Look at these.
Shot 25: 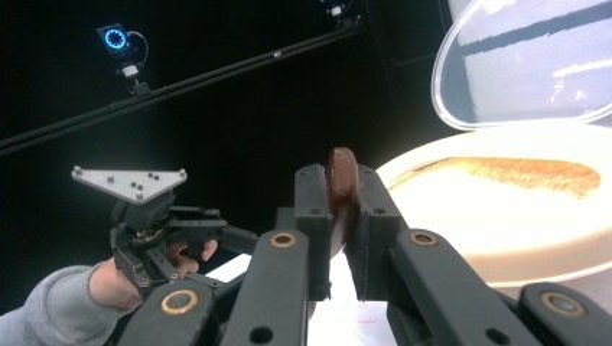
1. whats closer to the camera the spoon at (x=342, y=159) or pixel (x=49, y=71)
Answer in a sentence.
Of the spoon at (x=342, y=159) and pixel (x=49, y=71), nearest the camera position is the spoon at (x=342, y=159).
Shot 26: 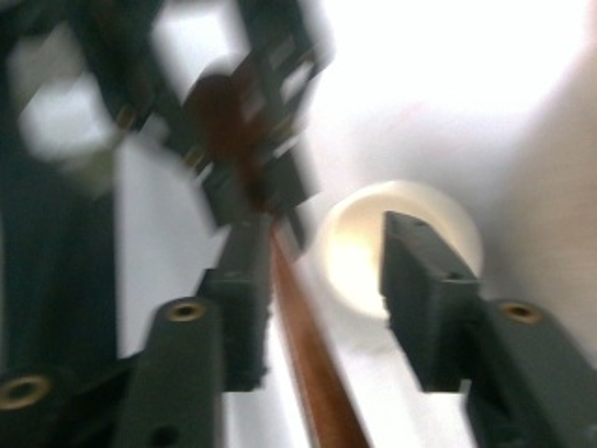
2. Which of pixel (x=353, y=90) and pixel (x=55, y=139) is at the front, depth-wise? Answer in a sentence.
Out of pixel (x=353, y=90) and pixel (x=55, y=139), closest to the camera is pixel (x=353, y=90).
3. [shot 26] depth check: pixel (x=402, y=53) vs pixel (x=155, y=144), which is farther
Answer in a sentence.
In terms of distance to the camera, between pixel (x=402, y=53) and pixel (x=155, y=144) the larger belongs to pixel (x=402, y=53).
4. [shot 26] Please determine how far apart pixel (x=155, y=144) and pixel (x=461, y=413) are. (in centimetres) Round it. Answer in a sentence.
A string stretched from pixel (x=155, y=144) to pixel (x=461, y=413) would measure 19 centimeters.
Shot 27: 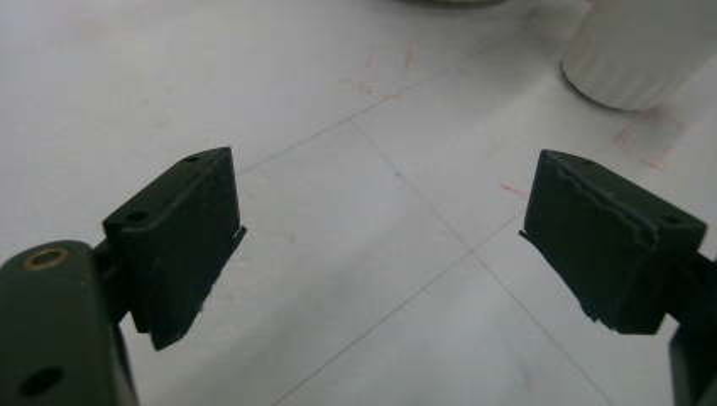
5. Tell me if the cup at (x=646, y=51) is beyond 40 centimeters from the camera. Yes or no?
no
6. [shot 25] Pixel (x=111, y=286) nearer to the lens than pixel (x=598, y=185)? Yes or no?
no
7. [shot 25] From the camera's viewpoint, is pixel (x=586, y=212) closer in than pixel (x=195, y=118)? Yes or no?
yes
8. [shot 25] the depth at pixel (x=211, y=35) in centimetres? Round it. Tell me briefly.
The image puts pixel (x=211, y=35) at a depth of 115 centimeters.
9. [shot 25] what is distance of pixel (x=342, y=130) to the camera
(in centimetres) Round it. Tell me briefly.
Pixel (x=342, y=130) has a depth from the camera of 149 centimeters.
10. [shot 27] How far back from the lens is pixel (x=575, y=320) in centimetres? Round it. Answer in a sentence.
Relative to the camera, pixel (x=575, y=320) sits at a depth of 15 centimeters.
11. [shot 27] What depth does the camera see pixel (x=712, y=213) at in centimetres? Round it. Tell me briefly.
From the lens, pixel (x=712, y=213) is about 18 centimeters away.
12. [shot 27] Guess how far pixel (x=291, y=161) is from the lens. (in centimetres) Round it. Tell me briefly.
The distance between the lens and pixel (x=291, y=161) is 18 centimeters.
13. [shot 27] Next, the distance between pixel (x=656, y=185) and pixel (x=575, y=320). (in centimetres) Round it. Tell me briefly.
Pixel (x=656, y=185) and pixel (x=575, y=320) are 9 centimeters apart.
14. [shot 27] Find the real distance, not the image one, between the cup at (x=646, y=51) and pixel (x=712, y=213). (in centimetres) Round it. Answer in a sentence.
The distance of the cup at (x=646, y=51) from pixel (x=712, y=213) is about 9 centimeters.
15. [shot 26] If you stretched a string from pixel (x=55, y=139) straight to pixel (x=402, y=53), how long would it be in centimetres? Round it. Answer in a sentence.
Pixel (x=402, y=53) lies at a distance from pixel (x=55, y=139) of about 94 centimeters.
